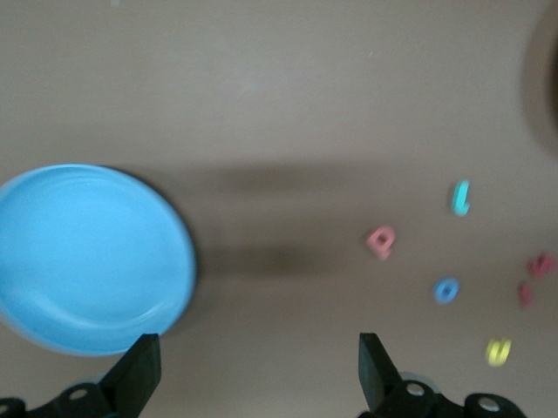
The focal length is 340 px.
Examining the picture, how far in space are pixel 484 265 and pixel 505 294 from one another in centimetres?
5.1

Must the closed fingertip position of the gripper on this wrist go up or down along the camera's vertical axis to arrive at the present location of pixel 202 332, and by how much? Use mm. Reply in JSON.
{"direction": "down", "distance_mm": 73}

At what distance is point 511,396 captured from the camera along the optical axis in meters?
0.439

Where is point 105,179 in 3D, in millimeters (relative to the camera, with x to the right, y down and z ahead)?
(-168, -32, 322)

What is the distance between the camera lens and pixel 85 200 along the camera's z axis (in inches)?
12.91

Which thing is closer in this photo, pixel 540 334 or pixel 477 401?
pixel 477 401

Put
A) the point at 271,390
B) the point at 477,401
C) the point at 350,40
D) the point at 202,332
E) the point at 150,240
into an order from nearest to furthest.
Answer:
the point at 477,401, the point at 350,40, the point at 150,240, the point at 202,332, the point at 271,390

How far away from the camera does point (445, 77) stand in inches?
12.95

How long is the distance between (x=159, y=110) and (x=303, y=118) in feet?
0.454

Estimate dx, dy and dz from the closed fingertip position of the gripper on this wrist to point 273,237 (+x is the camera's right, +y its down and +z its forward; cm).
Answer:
(0.1, -3.6, 19.6)

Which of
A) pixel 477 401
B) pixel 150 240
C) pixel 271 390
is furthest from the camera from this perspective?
pixel 271 390

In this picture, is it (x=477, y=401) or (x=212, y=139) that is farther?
(x=212, y=139)

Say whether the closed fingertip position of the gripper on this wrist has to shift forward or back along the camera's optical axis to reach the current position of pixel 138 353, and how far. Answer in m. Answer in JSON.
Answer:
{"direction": "back", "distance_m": 0.035}

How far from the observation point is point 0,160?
0.320 meters

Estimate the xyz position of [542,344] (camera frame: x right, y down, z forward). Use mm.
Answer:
(328, 166, 422)

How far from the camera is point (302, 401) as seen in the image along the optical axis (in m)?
0.416

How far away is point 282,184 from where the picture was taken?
34.5 cm

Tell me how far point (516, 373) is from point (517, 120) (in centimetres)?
31.8

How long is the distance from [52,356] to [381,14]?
495 millimetres

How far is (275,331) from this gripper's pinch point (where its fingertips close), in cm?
23.7

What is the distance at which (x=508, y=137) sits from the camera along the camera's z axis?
0.349 meters

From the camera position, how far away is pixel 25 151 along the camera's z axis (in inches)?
12.58

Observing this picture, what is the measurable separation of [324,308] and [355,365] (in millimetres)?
89

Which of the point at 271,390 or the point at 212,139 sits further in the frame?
the point at 271,390

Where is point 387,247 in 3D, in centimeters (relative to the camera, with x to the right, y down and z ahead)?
(11.6, 3.9, 37.2)

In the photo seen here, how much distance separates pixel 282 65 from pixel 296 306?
0.835 ft

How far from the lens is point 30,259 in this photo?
13.19 inches
